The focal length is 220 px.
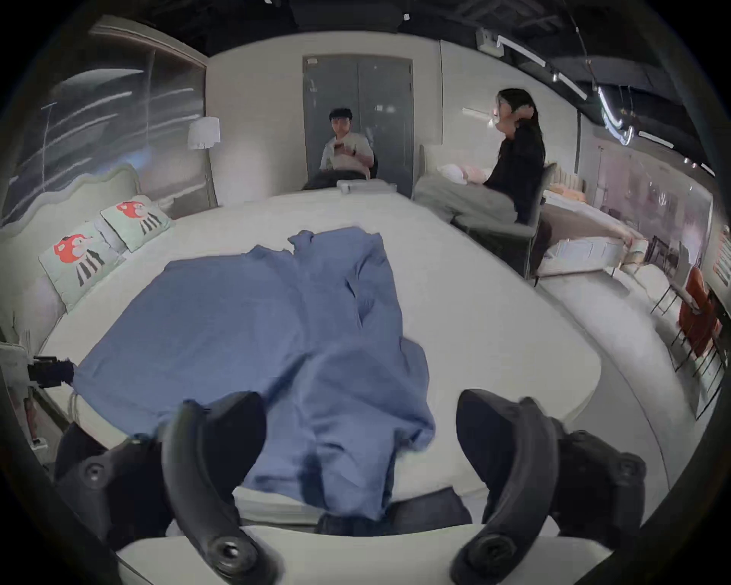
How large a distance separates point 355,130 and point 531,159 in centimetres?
235.1

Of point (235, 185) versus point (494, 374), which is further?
point (235, 185)

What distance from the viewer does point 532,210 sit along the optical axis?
2.766 ft

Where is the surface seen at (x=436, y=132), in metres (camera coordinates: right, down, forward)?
(0.991, -2.267, 2.386)

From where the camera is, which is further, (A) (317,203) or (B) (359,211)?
(A) (317,203)

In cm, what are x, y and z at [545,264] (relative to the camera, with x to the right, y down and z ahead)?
(118.0, -18.9, 108.9)

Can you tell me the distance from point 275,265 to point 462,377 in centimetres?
35.2

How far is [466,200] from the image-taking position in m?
0.94

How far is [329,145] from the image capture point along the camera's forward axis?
1.71 m

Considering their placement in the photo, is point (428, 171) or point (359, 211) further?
point (428, 171)

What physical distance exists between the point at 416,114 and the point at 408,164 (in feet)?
2.51

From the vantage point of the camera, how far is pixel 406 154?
8.419 feet

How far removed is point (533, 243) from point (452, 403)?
1.27 meters

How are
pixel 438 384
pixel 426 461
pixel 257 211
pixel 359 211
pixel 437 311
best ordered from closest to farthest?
pixel 426 461 < pixel 438 384 < pixel 437 311 < pixel 359 211 < pixel 257 211

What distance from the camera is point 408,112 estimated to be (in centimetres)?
221.3

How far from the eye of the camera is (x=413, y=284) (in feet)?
1.14

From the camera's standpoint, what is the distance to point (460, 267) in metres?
0.39

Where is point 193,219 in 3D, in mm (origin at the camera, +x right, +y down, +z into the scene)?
(-1071, -465, 1020)

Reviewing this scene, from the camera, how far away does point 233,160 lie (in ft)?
7.14

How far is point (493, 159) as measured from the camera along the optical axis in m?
2.49

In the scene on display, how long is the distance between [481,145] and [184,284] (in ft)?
12.38

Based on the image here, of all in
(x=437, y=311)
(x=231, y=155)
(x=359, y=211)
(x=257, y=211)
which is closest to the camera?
(x=437, y=311)

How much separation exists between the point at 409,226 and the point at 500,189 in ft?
2.35
